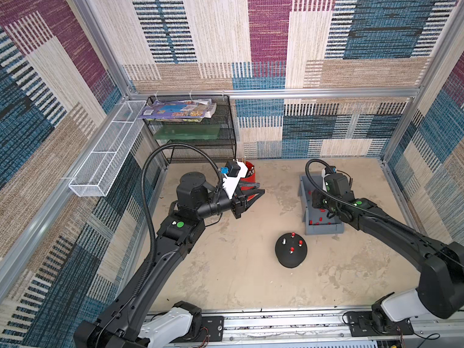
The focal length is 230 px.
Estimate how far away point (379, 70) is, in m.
0.909
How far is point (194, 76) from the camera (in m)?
0.907
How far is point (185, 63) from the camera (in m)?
0.865
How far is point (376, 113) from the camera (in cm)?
106.5
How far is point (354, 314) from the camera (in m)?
0.767
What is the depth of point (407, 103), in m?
1.025
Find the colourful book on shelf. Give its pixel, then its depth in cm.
(190, 110), 83.6 cm
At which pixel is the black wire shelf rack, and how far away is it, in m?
(207, 141), 1.177 m
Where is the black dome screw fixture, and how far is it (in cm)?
(291, 248), 79.1 cm
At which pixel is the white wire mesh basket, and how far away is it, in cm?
(95, 175), 71.8 cm
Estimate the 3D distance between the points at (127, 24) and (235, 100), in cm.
43.5
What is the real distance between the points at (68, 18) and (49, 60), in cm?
18.7
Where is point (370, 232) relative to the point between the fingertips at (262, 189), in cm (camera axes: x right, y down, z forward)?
27.5, 10.8, -7.3
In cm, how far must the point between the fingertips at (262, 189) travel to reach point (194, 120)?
36.4
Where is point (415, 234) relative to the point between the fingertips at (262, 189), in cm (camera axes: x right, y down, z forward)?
33.7, 9.4, -15.2
